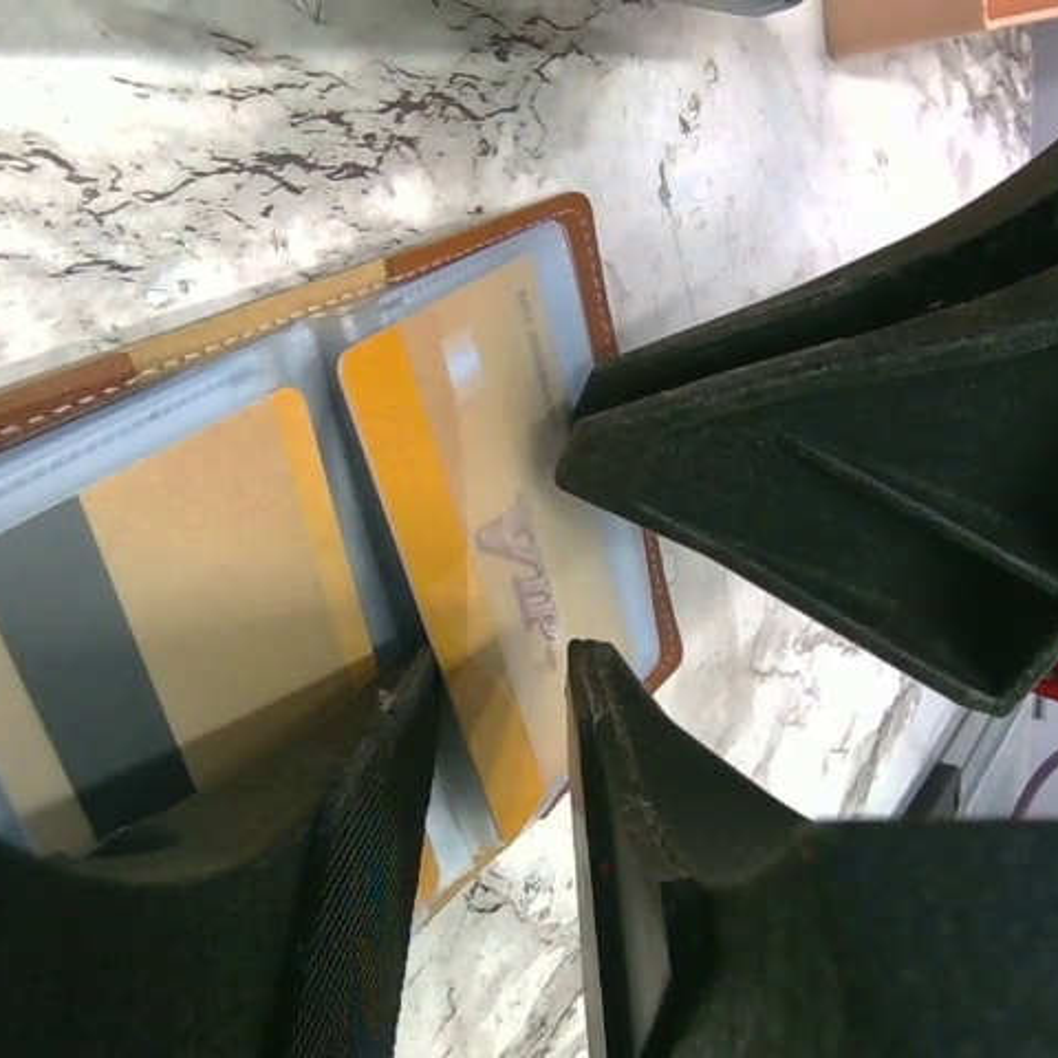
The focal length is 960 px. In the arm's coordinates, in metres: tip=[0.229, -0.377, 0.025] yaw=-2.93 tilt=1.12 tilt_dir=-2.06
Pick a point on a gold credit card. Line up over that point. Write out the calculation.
Gold credit card: at (144, 629)
Where the gripper would land: (457, 652)
Offset right in the image ~ -0.056 m
Offset up in the image ~ 0.013 m
Image right, in the arm's axes = (cos(yaw), sin(yaw)) = (cos(-2.93), sin(-2.93)) = (-0.978, -0.210)
Image up, in the arm's axes = (-sin(yaw), cos(yaw)) = (0.210, -0.978)
Move = offset right * image right + offset up * image up = -0.056 * (-0.978, -0.210) + 0.013 * (0.210, -0.978) = (0.057, -0.001) m
Target = tip + move = (0.229, -0.377) + (0.057, -0.001) = (0.286, -0.378) m
Distance to move = sqrt(0.057**2 + (-0.001)**2) = 0.057 m
Already lined up (within 0.02 m)? 0.057 >= 0.02, so no
